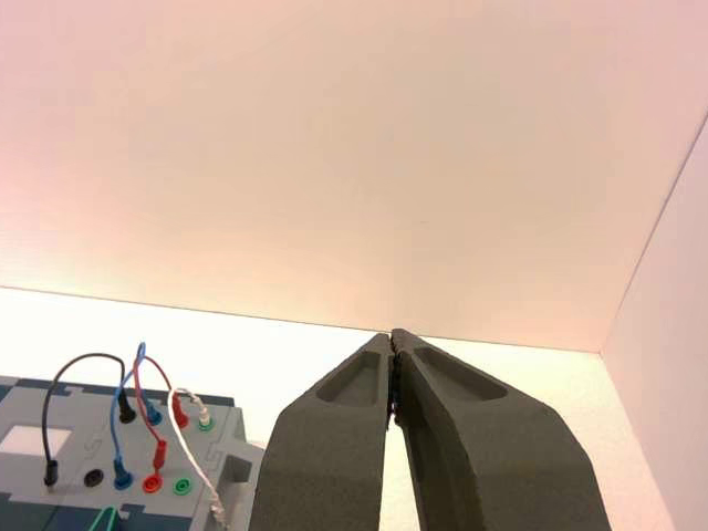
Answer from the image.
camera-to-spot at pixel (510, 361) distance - 589 millimeters
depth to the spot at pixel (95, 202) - 561 millimeters
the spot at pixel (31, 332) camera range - 569 millimeters
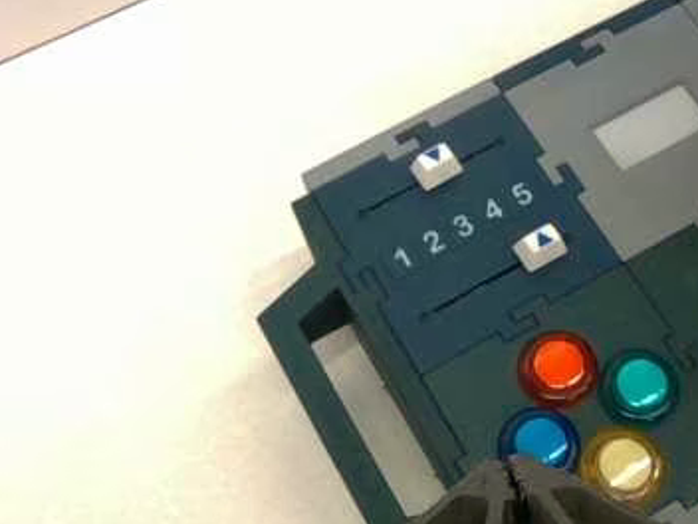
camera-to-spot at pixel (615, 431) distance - 325 millimeters
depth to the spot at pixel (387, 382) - 363 millimeters
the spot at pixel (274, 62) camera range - 504 millimeters
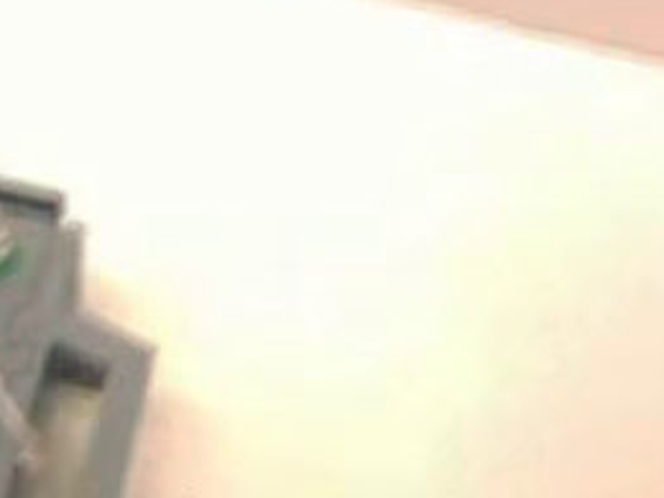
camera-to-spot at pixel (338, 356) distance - 472 millimeters
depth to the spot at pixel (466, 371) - 483 millimeters
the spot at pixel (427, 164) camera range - 523 millimeters
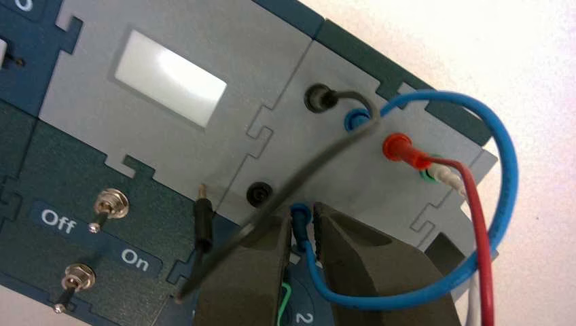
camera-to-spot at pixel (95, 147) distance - 145 millimeters
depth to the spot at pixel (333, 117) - 139 millimeters
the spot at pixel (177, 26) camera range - 129 millimeters
